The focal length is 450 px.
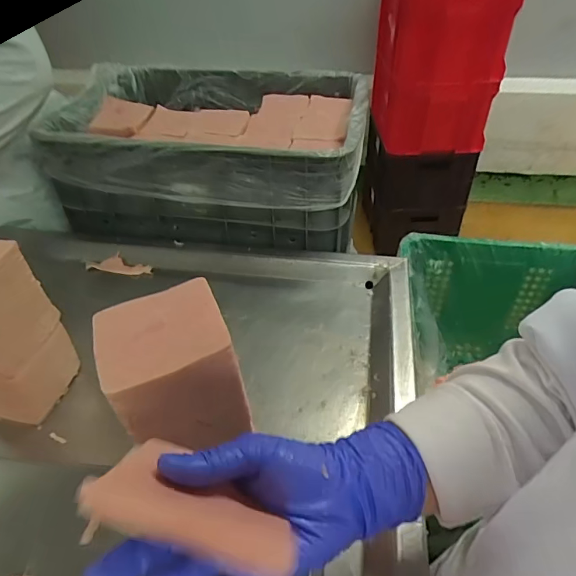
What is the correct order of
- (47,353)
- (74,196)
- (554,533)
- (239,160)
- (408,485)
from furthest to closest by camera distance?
(74,196) > (239,160) > (47,353) > (408,485) > (554,533)

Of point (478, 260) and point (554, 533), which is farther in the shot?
point (478, 260)

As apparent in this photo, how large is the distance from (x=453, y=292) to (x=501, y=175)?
203.1cm

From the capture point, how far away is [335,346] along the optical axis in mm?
589

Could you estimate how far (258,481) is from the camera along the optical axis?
24.6 cm

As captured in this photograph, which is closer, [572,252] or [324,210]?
[324,210]

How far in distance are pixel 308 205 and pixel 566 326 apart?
43.7cm

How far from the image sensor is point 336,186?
66.4 cm

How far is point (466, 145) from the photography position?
184.3 cm

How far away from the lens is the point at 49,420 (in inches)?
20.12

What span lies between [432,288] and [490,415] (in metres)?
0.684

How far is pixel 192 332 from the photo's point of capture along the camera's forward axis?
333 millimetres

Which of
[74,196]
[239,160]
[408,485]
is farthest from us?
[74,196]

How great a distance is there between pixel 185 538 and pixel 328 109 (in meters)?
0.801

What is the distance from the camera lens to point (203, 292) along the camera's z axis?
358 millimetres

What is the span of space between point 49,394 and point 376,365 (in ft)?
1.260

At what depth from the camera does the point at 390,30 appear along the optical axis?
68.19 inches

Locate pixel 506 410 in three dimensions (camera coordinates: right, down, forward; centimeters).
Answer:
(14.3, 8.0, 29.1)

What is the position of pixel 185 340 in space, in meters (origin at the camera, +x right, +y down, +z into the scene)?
(-0.075, 0.038, 0.327)

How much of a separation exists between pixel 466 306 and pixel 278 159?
558mm

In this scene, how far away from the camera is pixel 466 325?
3.209ft

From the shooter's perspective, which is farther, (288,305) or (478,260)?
(478,260)

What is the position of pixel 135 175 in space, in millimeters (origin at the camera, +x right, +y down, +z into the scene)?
(-230, -169, 672)
